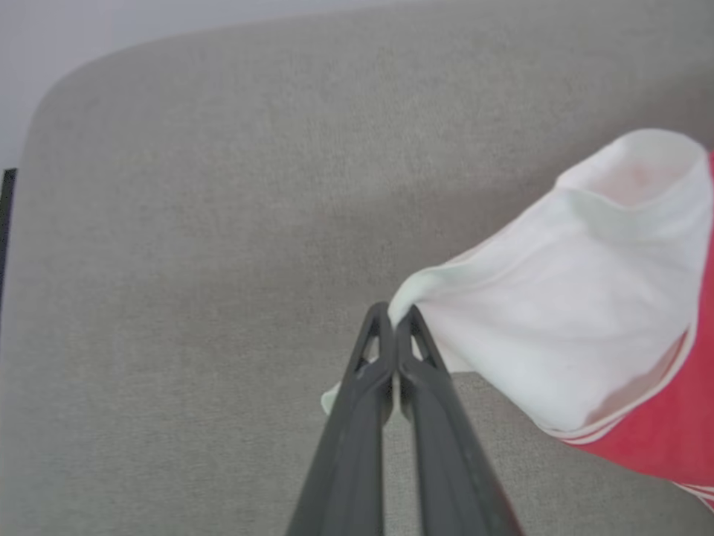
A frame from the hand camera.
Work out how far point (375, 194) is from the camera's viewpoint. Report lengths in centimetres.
28 centimetres

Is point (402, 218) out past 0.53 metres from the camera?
no

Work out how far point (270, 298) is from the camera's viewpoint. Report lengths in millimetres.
263 millimetres

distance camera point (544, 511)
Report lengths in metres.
0.22 metres

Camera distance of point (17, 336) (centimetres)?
29 centimetres

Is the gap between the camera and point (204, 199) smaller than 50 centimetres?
yes

